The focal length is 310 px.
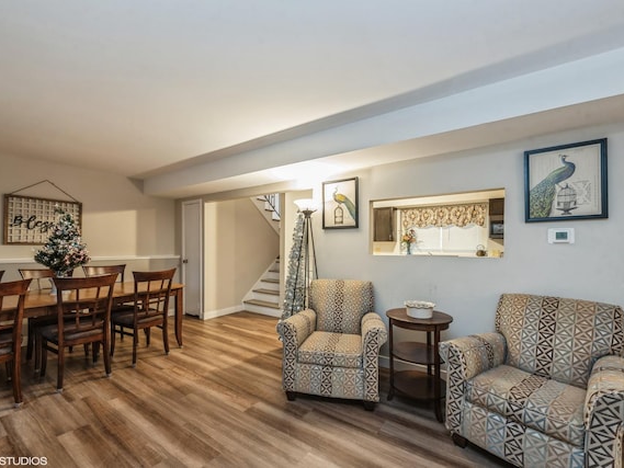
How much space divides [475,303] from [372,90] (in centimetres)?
191

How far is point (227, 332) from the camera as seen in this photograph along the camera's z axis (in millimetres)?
4216

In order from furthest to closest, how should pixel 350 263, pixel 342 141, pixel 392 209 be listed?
1. pixel 392 209
2. pixel 350 263
3. pixel 342 141

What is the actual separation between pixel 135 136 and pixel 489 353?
355cm

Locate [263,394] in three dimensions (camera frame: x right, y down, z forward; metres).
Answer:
(-0.40, 1.33, 2.53)

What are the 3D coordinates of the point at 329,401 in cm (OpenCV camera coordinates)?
(14, 133, 243)

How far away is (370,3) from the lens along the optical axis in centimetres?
136

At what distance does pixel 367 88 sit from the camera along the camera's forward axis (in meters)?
2.08

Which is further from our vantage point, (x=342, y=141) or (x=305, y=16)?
(x=342, y=141)

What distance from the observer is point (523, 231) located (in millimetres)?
2395

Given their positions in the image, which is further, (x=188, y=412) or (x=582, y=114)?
(x=188, y=412)

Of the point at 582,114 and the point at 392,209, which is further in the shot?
the point at 392,209

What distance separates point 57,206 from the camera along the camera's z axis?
4.02 metres

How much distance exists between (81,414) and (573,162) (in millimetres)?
3964

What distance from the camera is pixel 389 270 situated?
3.05 m

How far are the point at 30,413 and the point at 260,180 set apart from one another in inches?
115

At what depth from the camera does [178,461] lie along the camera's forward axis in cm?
174

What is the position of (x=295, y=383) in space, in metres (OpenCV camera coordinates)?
(-0.13, 1.17, 2.41)

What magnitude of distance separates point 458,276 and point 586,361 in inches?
38.5

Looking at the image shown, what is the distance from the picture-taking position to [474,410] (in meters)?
1.82

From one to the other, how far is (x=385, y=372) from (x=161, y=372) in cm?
217

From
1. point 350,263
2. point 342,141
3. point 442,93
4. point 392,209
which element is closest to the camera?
point 442,93

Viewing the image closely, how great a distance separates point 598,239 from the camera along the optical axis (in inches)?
83.6
